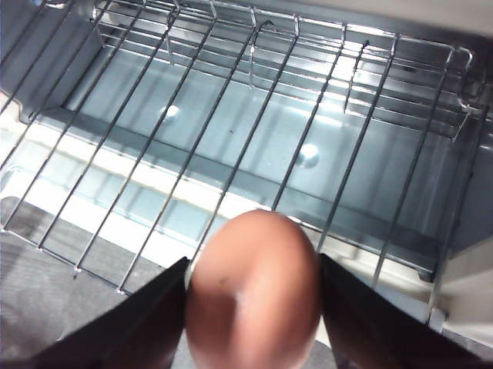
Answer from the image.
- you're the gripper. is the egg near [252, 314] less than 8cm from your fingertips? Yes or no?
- Yes
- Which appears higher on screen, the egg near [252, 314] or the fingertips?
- The fingertips
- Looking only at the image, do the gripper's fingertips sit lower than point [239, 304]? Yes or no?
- No
